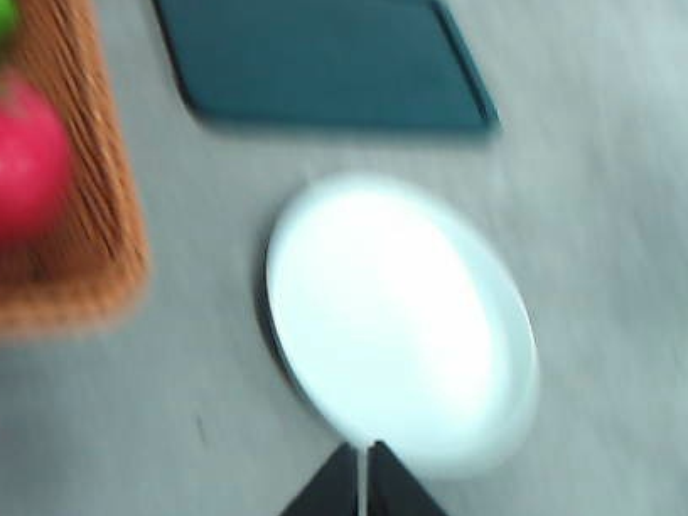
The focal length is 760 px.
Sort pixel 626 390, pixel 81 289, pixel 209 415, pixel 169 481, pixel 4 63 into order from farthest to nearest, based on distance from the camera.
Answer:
pixel 626 390 > pixel 4 63 > pixel 209 415 > pixel 169 481 > pixel 81 289

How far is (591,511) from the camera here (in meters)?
0.469

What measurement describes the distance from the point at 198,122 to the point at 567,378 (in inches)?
11.64

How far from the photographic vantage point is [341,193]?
47.9 centimetres

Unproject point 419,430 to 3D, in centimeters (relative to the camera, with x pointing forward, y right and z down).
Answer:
(43.0, 4.3, 9.8)

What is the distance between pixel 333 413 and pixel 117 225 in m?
0.151

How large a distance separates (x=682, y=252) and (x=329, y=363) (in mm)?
400

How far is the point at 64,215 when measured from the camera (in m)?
0.352

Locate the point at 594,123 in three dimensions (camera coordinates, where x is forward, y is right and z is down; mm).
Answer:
(703, 230, -123)

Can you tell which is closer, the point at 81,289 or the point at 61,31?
the point at 81,289

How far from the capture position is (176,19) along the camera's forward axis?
491mm

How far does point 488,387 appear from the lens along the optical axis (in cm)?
47.2

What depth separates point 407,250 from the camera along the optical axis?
496 mm

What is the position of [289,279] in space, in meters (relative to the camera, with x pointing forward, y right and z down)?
(0.435, -0.031, 0.012)

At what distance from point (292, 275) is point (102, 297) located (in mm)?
146

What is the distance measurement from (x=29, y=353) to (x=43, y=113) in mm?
108

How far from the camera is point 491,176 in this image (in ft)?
1.926

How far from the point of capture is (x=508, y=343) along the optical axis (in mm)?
493

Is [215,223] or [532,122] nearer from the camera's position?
[215,223]

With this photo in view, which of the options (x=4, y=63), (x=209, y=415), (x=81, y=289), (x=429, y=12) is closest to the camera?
(x=81, y=289)

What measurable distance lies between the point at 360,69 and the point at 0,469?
366 mm

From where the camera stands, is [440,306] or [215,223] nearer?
[215,223]

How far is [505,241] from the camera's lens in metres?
0.556
